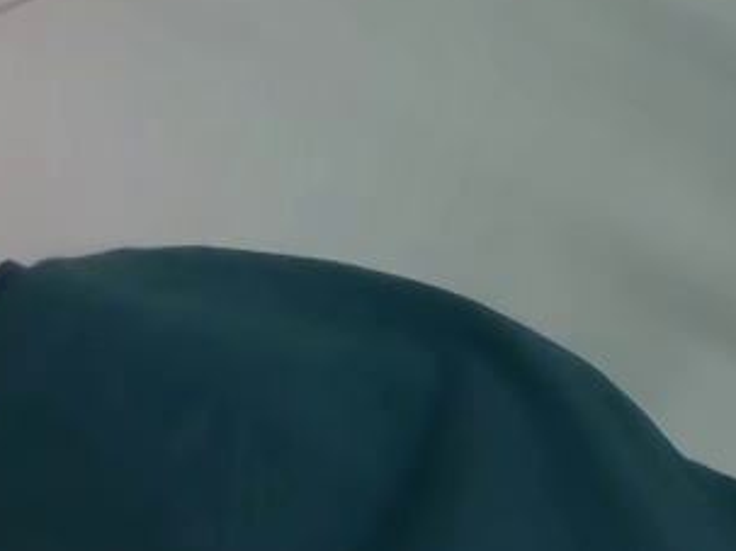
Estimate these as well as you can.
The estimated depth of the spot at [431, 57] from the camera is 23 in.
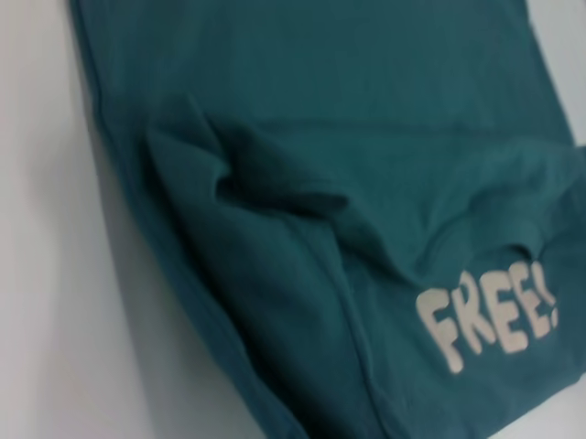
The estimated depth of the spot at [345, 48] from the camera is 14 in.
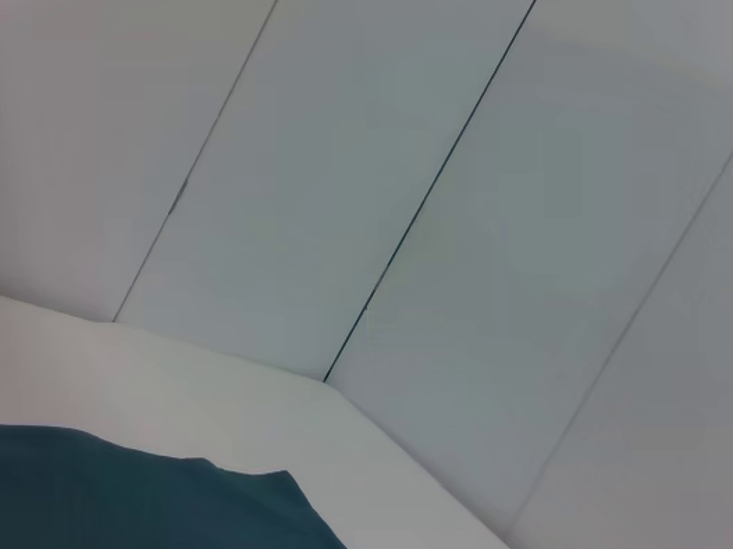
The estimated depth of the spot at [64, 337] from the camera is 35 in.
